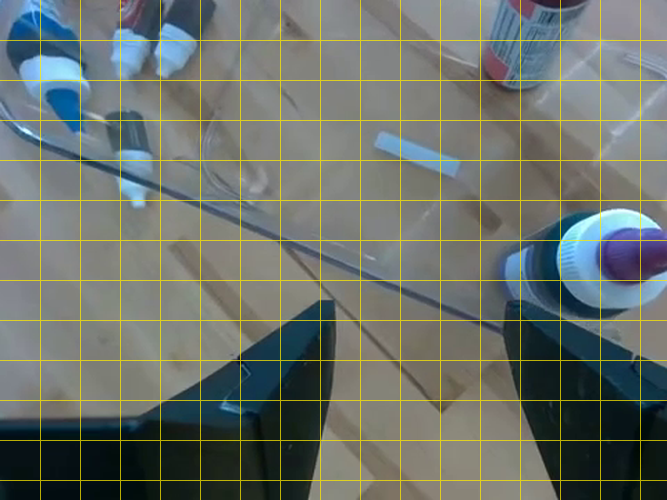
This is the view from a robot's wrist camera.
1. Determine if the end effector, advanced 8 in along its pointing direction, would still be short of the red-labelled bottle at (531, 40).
No
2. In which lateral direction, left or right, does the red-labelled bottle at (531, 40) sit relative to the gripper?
Right
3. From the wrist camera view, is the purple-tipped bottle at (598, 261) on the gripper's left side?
No
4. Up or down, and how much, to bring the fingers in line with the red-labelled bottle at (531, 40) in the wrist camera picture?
Up: 3 in
